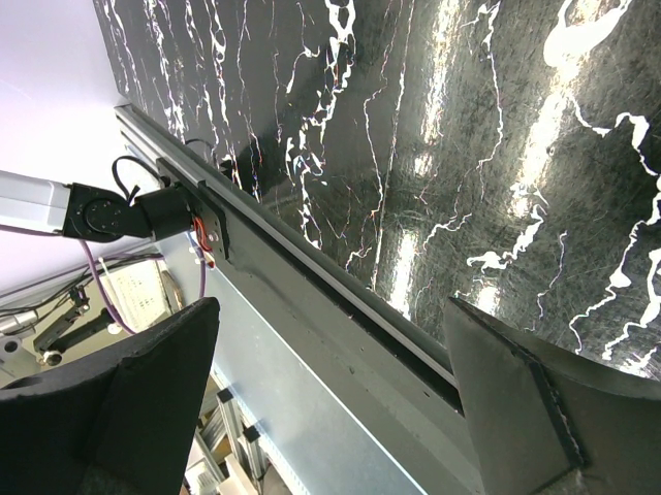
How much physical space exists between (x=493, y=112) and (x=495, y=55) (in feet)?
0.07

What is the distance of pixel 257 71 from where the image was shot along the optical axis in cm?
30.7

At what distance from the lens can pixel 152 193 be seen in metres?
0.50

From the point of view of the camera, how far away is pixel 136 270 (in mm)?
888

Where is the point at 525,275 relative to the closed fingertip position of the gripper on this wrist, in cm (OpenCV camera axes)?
(9.3, -0.8, 4.3)

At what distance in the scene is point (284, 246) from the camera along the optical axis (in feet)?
1.32

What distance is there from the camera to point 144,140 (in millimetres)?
634

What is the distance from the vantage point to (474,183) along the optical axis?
19.5 centimetres

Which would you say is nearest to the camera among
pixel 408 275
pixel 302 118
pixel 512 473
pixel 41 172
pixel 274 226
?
pixel 512 473

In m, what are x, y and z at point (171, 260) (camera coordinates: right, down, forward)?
(-0.322, 0.017, 0.799)

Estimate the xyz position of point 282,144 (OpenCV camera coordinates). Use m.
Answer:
(-0.041, -0.085, 0.320)

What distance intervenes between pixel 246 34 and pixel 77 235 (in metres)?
0.30

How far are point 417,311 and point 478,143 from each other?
12.1 cm

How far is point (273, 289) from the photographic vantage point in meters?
0.44

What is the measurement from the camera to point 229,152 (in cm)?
40.1

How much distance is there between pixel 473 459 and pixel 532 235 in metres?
0.17

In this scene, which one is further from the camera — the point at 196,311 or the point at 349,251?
the point at 349,251

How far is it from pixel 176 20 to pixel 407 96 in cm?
29.6

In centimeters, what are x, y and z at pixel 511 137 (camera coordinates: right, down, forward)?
(7.6, -4.9, 17.2)

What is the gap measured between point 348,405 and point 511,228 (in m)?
0.27

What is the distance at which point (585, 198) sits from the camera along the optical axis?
0.16 m

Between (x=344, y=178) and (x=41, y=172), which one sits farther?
(x=41, y=172)

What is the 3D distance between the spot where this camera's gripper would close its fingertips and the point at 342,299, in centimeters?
20.0

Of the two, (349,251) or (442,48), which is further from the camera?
(349,251)

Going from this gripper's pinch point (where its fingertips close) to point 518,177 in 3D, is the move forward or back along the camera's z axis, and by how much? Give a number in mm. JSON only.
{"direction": "forward", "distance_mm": 27}

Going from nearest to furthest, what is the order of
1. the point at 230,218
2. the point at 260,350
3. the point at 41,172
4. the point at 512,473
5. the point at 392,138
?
the point at 512,473, the point at 392,138, the point at 230,218, the point at 260,350, the point at 41,172

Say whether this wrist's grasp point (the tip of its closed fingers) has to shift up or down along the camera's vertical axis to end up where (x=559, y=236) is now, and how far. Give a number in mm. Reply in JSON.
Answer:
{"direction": "up", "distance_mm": 26}
